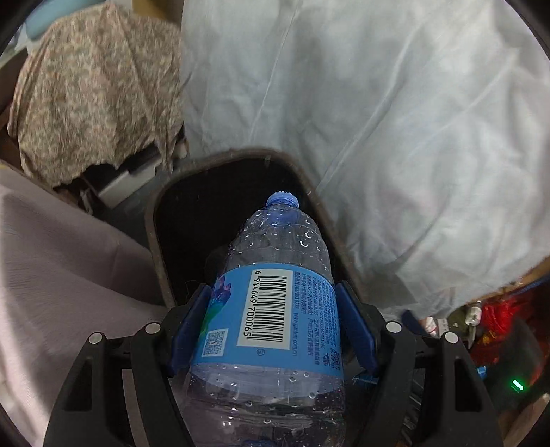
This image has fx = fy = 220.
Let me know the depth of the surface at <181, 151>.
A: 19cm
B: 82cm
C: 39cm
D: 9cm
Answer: B
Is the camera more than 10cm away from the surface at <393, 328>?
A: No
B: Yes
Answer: A
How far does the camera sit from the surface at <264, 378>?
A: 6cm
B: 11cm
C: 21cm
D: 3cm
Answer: A
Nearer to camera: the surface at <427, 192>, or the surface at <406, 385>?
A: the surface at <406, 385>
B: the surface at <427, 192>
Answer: A
